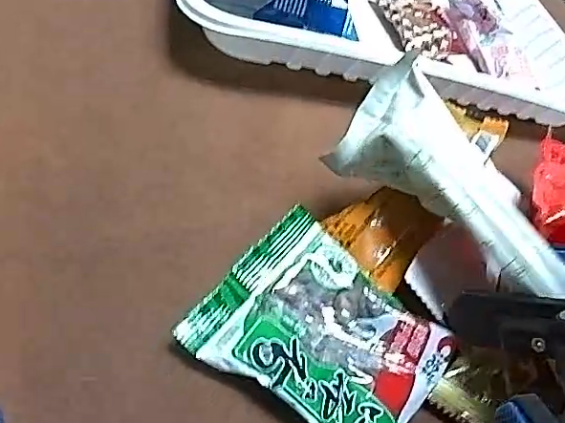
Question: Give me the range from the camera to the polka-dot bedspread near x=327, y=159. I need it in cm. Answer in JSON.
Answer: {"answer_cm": null}

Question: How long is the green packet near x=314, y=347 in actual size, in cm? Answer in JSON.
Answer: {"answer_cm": 8.6}

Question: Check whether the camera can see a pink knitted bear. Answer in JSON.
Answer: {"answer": false}

